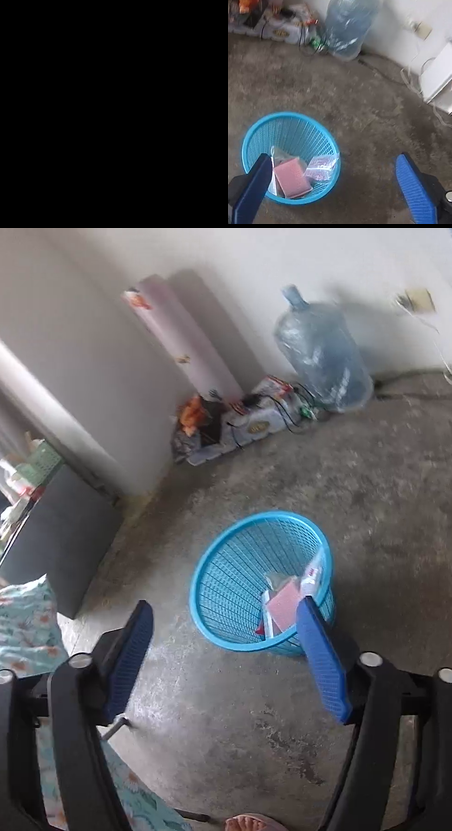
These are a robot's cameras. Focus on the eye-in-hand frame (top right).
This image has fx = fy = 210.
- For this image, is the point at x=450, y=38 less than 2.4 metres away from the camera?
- yes
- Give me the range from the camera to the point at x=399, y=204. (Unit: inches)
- The point at x=399, y=204 sits about 30.5 inches away.
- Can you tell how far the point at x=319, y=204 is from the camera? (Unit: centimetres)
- 66.8 centimetres, roughly.
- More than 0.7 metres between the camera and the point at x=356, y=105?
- yes
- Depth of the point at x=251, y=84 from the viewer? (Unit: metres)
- Somewhere near 0.848 metres.
